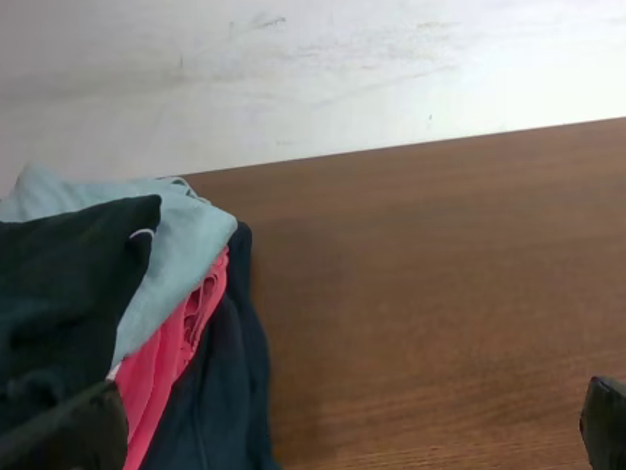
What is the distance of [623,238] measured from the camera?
38.2cm

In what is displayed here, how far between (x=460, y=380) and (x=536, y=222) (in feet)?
0.661

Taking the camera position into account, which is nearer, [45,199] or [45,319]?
[45,319]

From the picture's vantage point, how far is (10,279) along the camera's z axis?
0.214 m

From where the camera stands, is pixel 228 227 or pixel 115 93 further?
pixel 115 93

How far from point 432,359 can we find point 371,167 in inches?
12.00

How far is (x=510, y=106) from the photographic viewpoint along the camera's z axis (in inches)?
22.89

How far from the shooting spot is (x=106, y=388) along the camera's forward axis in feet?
0.305

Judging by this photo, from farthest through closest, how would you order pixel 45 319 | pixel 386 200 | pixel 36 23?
pixel 36 23 → pixel 386 200 → pixel 45 319

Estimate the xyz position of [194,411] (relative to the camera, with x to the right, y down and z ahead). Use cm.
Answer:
(-6.0, 9.1, 24.9)

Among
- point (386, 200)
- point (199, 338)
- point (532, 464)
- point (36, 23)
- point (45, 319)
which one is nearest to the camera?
point (45, 319)

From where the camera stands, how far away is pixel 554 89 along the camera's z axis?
570 millimetres

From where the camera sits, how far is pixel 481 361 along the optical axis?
30.1cm

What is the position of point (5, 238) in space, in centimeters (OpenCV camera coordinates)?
(-15.3, 0.2, 24.9)

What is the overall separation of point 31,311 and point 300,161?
449 millimetres

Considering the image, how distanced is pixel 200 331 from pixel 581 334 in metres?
0.252

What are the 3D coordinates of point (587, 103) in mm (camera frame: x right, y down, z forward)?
(357, -171, 578)

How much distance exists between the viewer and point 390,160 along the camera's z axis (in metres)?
0.574

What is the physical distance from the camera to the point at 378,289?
0.380 metres

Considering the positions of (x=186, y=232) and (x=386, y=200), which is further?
(x=386, y=200)

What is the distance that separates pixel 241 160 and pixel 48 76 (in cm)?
23.5

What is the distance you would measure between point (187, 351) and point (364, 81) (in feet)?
1.346

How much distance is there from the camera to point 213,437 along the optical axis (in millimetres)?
236
